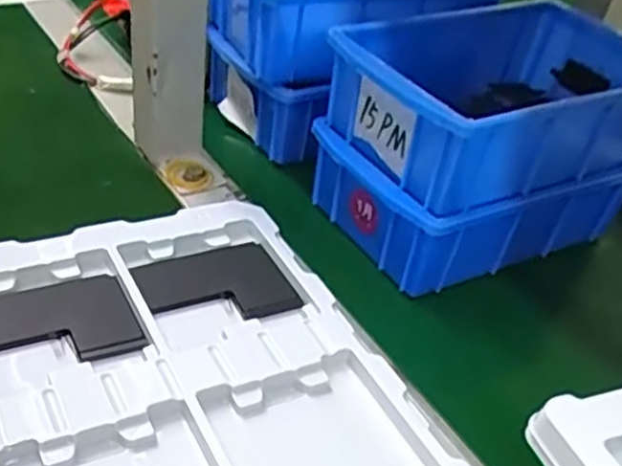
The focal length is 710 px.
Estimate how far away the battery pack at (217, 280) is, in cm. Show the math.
Edges: (145, 301), (284, 273)
Actual span ≈ 8.7 cm
Span in pixels = √((284 − 145)² + (301 − 273)²) = 142 px
Distance from the camera = focal length × actual span / span in pixels = 710 × 8.7 / 142 = 43.5 cm
